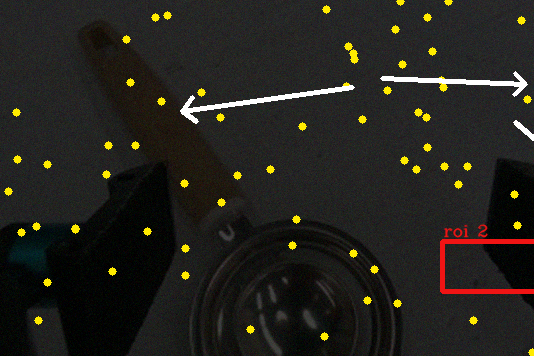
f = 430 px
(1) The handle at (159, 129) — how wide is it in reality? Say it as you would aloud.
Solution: two centimetres
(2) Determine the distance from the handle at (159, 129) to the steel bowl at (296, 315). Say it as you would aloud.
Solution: nine centimetres
